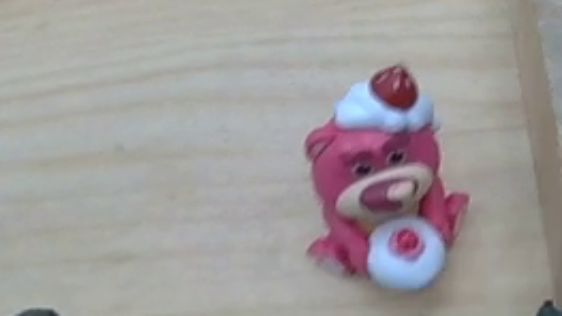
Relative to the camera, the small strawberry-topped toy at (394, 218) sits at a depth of 24 centimetres.
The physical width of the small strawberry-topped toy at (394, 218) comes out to 3 centimetres.
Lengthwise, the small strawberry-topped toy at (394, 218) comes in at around 6 centimetres.
